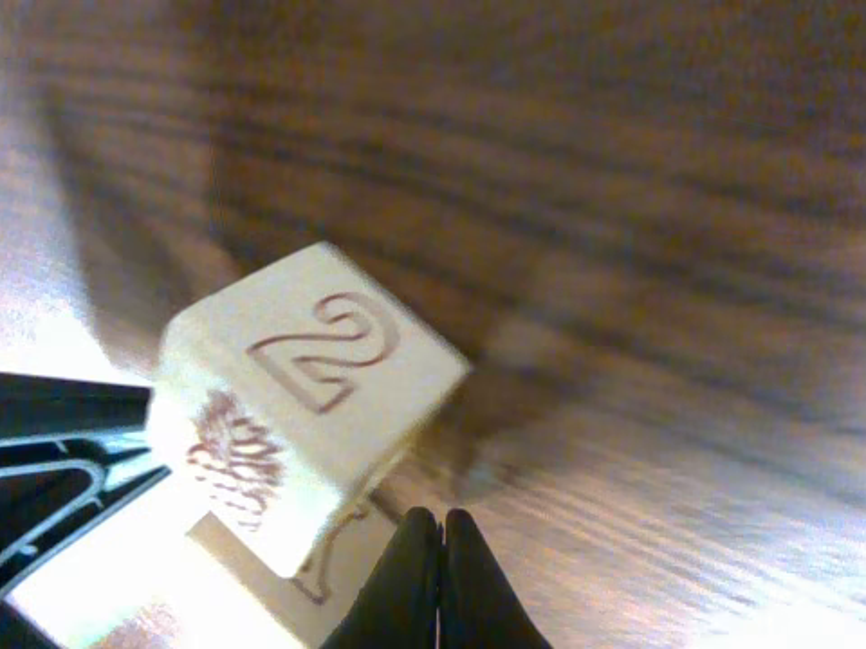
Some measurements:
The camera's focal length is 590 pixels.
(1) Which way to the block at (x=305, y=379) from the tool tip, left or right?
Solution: Left.
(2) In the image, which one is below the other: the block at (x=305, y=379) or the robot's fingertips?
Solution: The robot's fingertips.
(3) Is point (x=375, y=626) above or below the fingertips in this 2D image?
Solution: Below.
